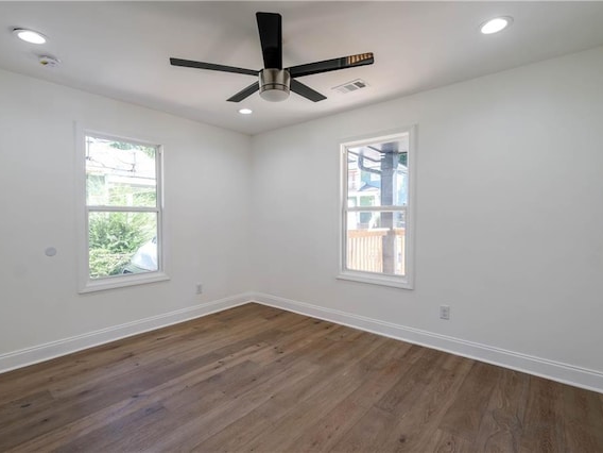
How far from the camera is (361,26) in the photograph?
7.02 ft

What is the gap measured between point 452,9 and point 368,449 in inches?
105

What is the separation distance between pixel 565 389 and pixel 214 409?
2630 mm

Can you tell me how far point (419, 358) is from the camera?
299cm

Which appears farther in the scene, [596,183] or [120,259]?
[120,259]

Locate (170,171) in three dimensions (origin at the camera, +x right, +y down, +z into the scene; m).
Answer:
(-1.61, -0.67, 3.86)

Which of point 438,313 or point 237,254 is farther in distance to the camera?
point 237,254

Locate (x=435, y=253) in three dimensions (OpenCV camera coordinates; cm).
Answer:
(134, 27, 323)

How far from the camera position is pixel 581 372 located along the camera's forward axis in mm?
2532

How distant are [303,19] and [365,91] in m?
1.32

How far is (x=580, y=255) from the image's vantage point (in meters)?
2.54

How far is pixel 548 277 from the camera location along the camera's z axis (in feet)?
8.74

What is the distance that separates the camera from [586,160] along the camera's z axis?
98.3 inches

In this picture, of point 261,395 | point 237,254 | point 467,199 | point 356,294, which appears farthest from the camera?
point 237,254

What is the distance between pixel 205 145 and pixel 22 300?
2.58m

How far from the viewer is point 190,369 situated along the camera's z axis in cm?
275

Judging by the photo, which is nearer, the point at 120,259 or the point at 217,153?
the point at 120,259

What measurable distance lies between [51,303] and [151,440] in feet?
6.21

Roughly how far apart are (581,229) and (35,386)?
4427mm

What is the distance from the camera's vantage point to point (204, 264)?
4258 millimetres

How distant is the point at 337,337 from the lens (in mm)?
3489

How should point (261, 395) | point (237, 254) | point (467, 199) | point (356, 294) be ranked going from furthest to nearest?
point (237, 254), point (356, 294), point (467, 199), point (261, 395)

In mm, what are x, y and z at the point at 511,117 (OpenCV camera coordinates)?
(1803, -938, 2793)
